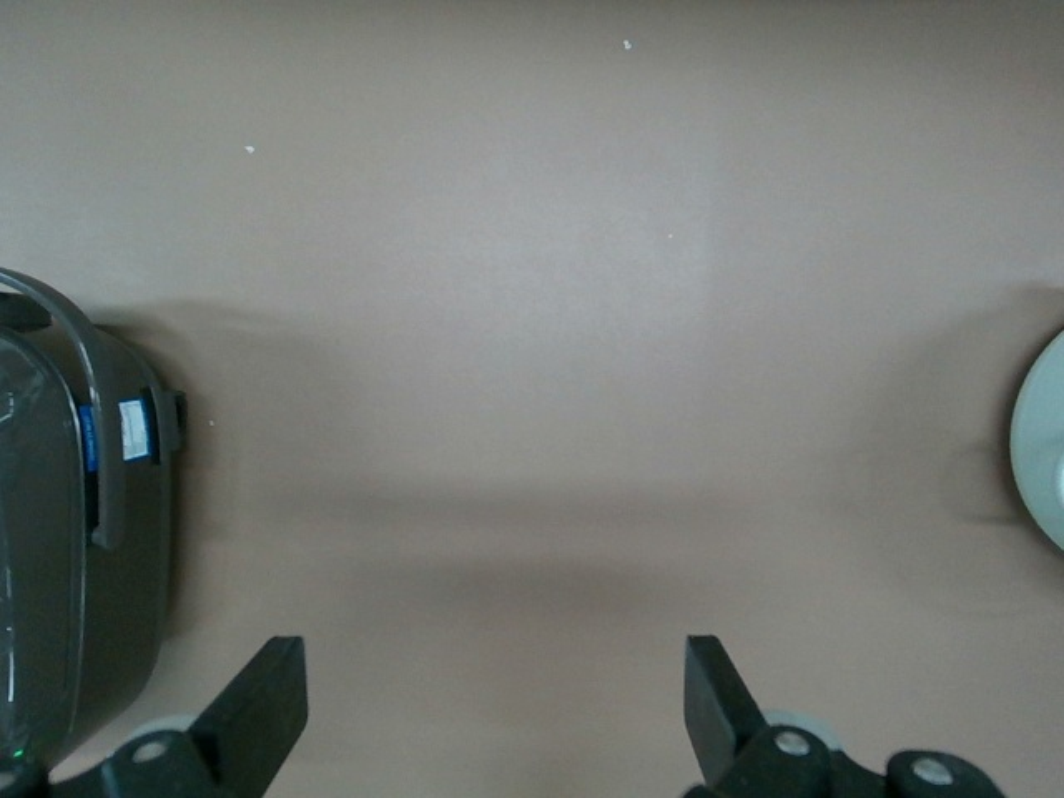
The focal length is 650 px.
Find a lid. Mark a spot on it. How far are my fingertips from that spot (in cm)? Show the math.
Where the fingertips would meet: at (496, 649), depth ≈ 16.4 cm
Lid: at (42, 491), depth ≈ 42.8 cm
Ahead = object depth − fingertip depth = 42.8 − 16.4 = 26.4 cm
Right of the fingertips ≈ -32.2 cm
Down from the fingertips ≈ -0.5 cm
Straight-line distance = √(ahead² + right² + down²) = √(26.4² + (-32.2)² + (-0.5)²) = 41.6 cm
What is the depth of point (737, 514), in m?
0.57
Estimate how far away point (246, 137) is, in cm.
56.0
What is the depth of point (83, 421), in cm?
44.0
